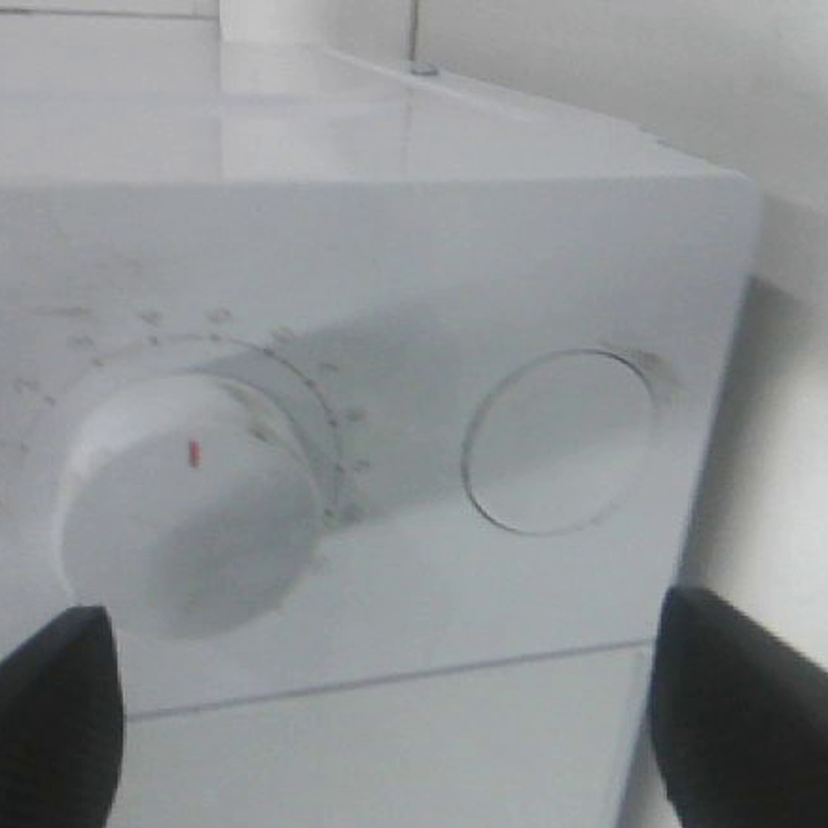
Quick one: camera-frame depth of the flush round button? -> Roughly 15.7 centimetres.
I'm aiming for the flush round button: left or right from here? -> My answer: right.
